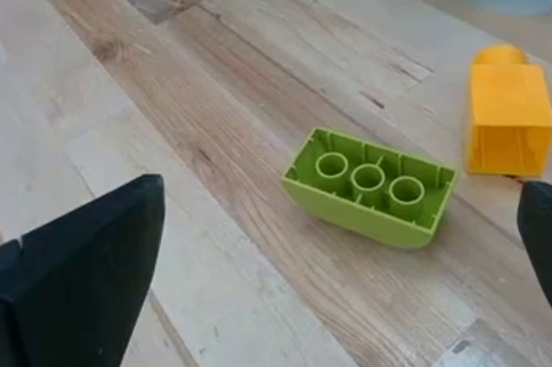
Q1. From which side should air be blown at the yellow brick at (511, 112) to move it away from the photo's middle, left or right?
Options: left | right
A1. left

Q2. If the yellow brick at (511, 112) were pulled directly toward the green brick at (370, 187), would it move to the right or left in the image?
Options: left | right
A2. left

Q3. After a pan to centre the green brick at (370, 187) that goes twice as far as needed, on which side of centre does the green brick at (370, 187) end up, right or left?
Options: left | right
A3. left

